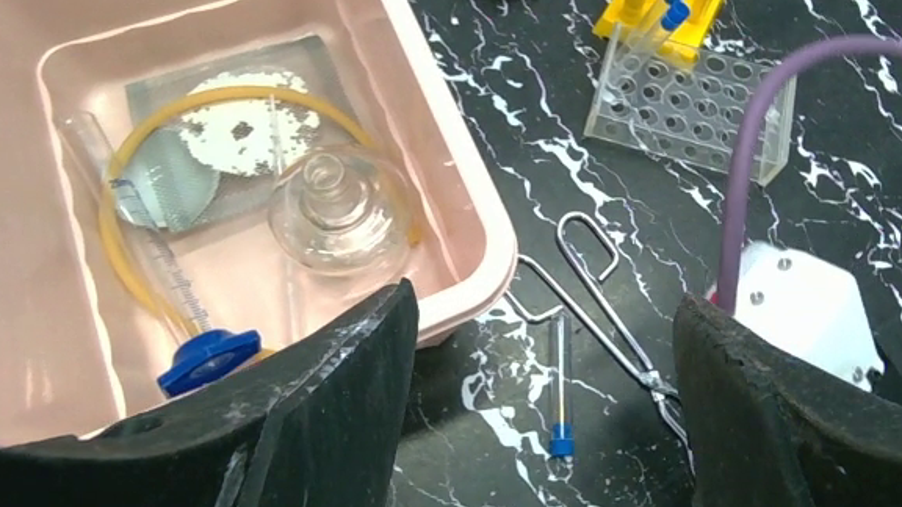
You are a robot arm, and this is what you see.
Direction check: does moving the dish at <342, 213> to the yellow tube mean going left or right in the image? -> left
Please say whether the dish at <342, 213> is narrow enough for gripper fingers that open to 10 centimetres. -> yes
